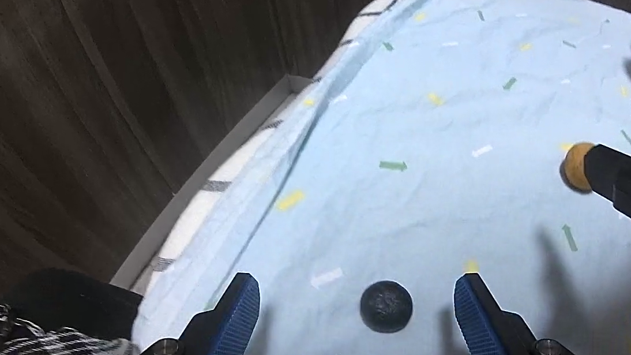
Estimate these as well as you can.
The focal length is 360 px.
If this photo were rotated 360 degrees, which side would the light blue cloth at [476, 119] be on, left or right?
right
If the camera rolled a half turn around its lens axis, which side of the image would the light blue cloth at [476, 119] be on, right or left?
left
